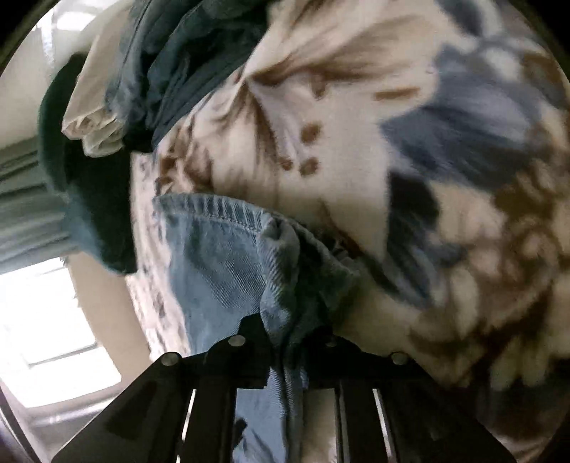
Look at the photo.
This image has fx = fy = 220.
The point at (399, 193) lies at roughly 10 centimeters from the camera.
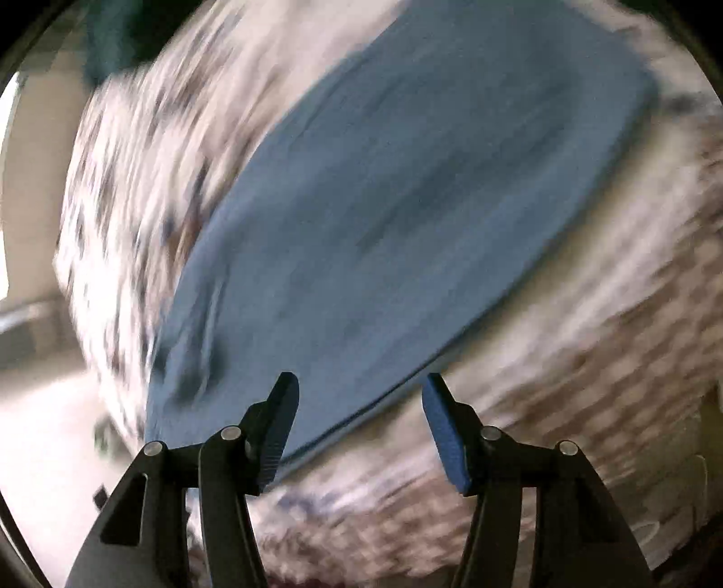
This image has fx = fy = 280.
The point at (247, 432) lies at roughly 7 centimeters from the camera.
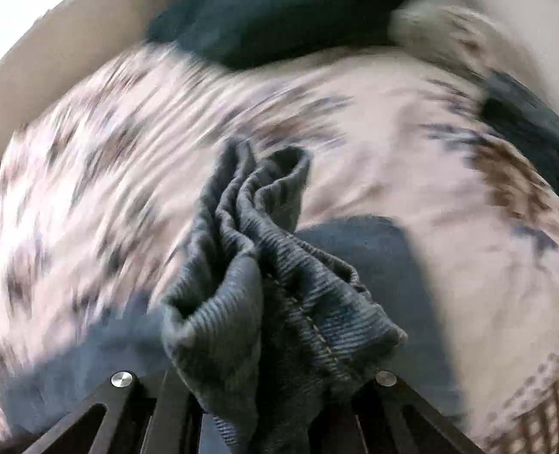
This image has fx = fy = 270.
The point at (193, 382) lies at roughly 5 centimeters from the camera.
